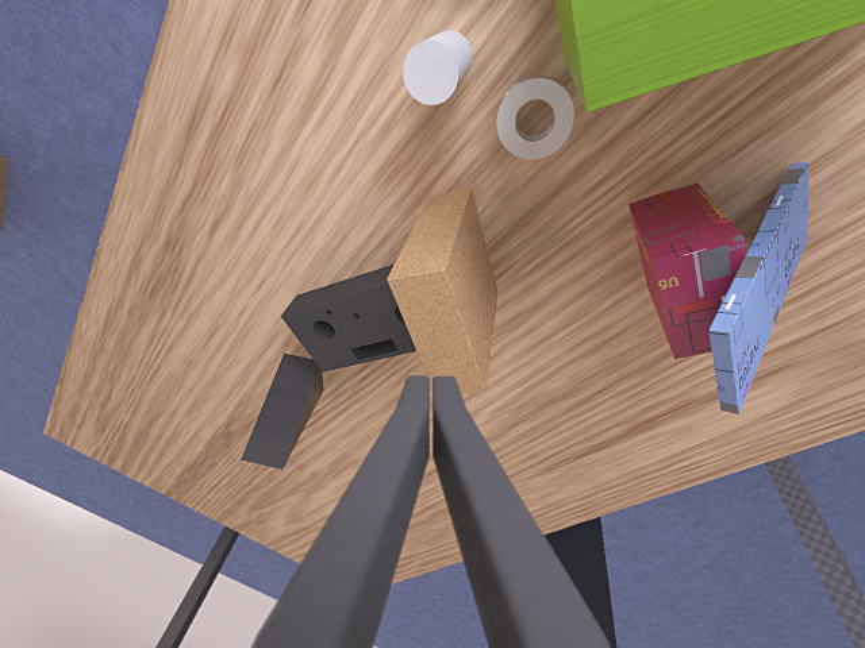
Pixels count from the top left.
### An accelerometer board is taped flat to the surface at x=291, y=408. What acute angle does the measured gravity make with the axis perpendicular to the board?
65°

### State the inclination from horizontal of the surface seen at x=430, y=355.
0°

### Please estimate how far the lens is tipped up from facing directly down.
39°

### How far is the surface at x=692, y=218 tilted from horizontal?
90°

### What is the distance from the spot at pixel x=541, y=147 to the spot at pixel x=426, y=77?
0.121 m

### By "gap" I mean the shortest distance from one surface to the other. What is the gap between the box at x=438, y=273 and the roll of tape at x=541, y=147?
0.051 m

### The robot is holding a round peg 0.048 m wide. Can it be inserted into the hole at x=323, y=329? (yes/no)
no

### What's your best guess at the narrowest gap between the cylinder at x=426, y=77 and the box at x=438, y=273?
0.088 m

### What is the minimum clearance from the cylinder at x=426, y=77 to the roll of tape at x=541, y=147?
0.035 m

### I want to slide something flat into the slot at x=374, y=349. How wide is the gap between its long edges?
0.018 m

